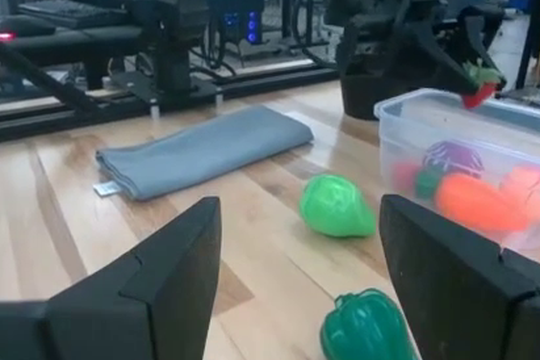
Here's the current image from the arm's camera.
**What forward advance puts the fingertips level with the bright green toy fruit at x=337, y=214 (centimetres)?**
19.6 cm

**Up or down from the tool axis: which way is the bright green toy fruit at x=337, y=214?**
Down

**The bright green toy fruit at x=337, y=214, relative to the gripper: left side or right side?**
Right

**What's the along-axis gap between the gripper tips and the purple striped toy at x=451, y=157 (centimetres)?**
22.5 cm

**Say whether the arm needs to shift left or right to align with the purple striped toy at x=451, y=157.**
Right

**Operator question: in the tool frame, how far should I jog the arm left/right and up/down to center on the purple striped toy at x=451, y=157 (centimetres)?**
Right 14.4 cm and down 8.1 cm

